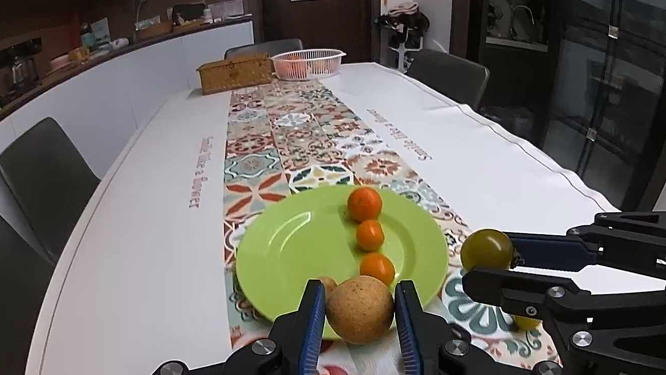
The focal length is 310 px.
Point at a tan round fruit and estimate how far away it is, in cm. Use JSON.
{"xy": [358, 305], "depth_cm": 11.6}
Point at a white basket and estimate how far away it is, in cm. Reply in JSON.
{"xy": [308, 63], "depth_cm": 97.7}
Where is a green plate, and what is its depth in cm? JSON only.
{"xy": [302, 237], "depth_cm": 35.2}
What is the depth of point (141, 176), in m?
0.50
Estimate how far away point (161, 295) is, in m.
0.28
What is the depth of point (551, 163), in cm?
51.0
